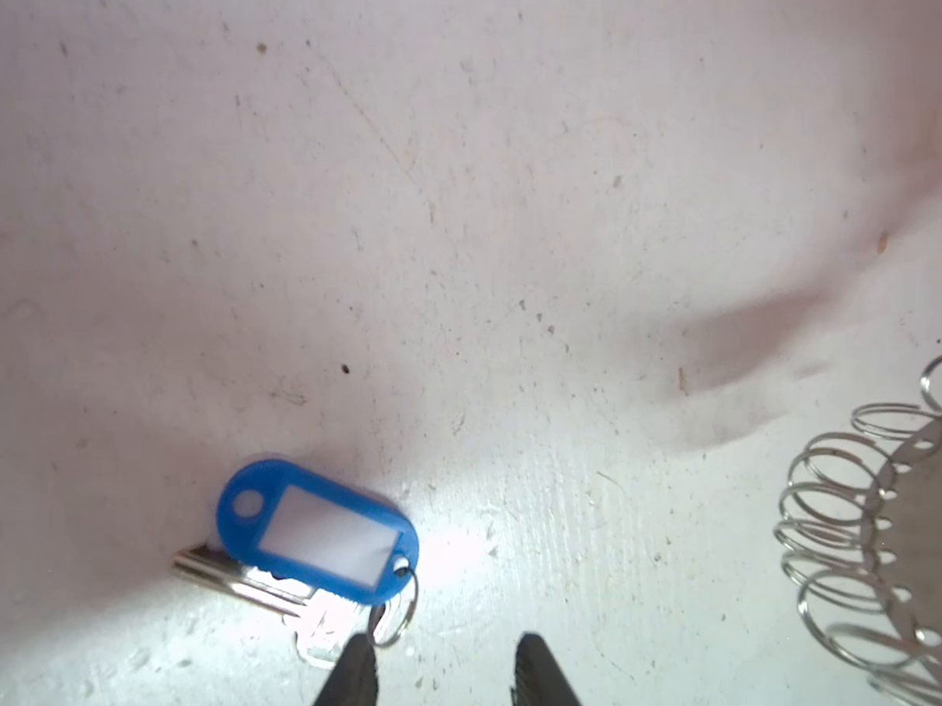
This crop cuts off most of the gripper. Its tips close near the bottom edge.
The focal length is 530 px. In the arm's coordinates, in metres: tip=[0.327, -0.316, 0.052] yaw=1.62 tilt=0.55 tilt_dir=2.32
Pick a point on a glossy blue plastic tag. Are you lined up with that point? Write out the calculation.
Glossy blue plastic tag: pixel (317, 532)
Going straight down, the gripper lands at: (372, 570)
Offset right in the picture ≈ -0.013 m
Offset up in the picture ≈ 0.012 m
Picture right, in the arm's axes = (cos(yaw), sin(yaw)) = (cos(1.62), sin(1.62)) = (-0.049, 0.999)
Picture up, in the arm's axes = (-sin(yaw), cos(yaw)) = (-0.999, -0.049)
Move = offset right · picture right + offset up · picture up = -0.013 · (-0.049, 0.999) + 0.012 · (-0.999, -0.049) = (-0.011, -0.014) m
New position = tip + move = (0.327, -0.316) + (-0.011, -0.014) = (0.316, -0.330) m
Distance to move = √((-0.011)² + (-0.014)²) = 0.018 m
Lined up (within 0.02 m)? 0.018 < 0.02, so yes
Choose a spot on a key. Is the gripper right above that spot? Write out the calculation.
Key: pixel (219, 571)
Going straight down, the gripper lands at: (372, 570)
Offset right in the picture ≈ -0.035 m
Offset up in the picture ≈ 0.007 m
Picture right, in the arm's axes = (cos(yaw), sin(yaw)) = (cos(1.62), sin(1.62)) = (-0.049, 0.999)
Picture up, in the arm's axes = (-sin(yaw), cos(yaw)) = (-0.999, -0.049)
Move = offset right · picture right + offset up · picture up = -0.035 · (-0.049, 0.999) + 0.007 · (-0.999, -0.049) = (-0.005, -0.035) m
New position = tip + move = (0.327, -0.316) + (-0.005, -0.035) = (0.322, -0.351) m
Distance to move = √((-0.005)² + (-0.035)²) = 0.035 m
Lined up (within 0.02 m)? 0.035 ≥ 0.02, so no
